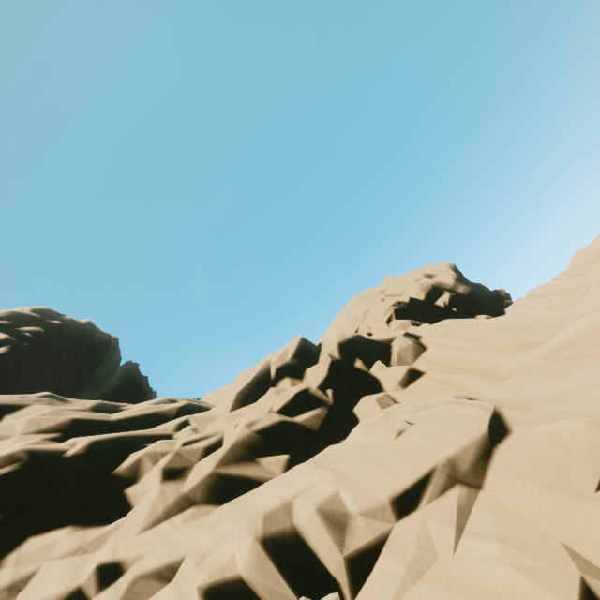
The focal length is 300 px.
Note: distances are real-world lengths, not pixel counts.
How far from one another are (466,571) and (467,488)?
5.41 ft

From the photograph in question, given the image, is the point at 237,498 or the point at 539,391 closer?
the point at 539,391

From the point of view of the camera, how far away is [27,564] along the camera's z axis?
7355 mm

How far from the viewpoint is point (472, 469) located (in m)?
5.71

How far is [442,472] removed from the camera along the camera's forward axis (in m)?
5.68

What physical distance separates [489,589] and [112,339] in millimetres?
54777

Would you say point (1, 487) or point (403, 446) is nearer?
point (403, 446)

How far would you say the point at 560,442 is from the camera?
5.06 m

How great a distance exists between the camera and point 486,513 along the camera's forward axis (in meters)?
4.86

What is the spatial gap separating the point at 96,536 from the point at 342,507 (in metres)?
6.83

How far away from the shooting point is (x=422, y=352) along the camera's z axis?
12852mm

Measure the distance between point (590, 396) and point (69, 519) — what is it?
13.0 metres

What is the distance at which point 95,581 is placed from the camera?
6.59 metres

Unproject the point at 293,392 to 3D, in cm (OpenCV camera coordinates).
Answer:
(-24, 362, 1176)

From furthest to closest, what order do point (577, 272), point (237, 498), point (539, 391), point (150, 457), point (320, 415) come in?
point (577, 272)
point (320, 415)
point (150, 457)
point (237, 498)
point (539, 391)

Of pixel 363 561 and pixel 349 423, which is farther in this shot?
pixel 349 423

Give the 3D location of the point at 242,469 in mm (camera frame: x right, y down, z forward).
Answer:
(-1748, 5129, 9094)

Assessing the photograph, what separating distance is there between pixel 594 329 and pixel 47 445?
1691cm

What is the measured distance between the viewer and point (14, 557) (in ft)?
24.7

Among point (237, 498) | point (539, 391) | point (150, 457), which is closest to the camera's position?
point (539, 391)

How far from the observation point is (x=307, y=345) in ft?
45.2

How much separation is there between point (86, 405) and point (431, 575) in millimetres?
14526

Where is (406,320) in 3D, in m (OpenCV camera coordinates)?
(5.72, 1.08, 16.12)
